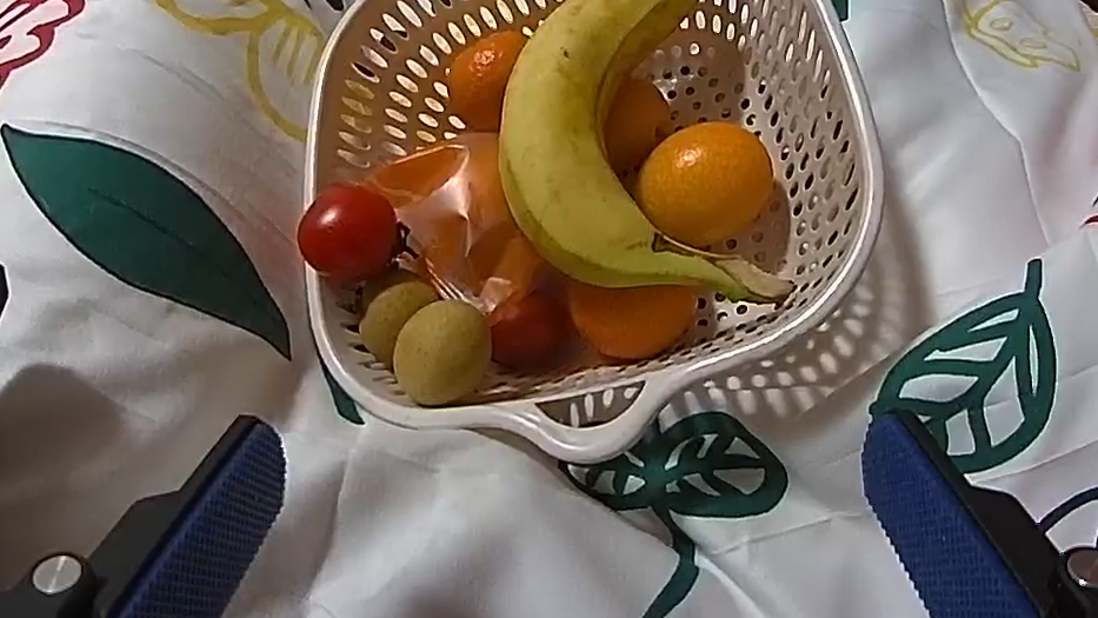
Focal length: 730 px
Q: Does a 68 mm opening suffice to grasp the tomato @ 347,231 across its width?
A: yep
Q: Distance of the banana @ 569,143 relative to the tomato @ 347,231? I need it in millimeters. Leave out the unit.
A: 67
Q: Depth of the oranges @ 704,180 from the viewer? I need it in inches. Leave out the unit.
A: 8.7
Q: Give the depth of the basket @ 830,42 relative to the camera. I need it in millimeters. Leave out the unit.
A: 177
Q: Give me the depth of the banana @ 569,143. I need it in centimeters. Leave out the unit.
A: 20.2
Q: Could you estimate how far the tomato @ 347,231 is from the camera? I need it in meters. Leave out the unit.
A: 0.198
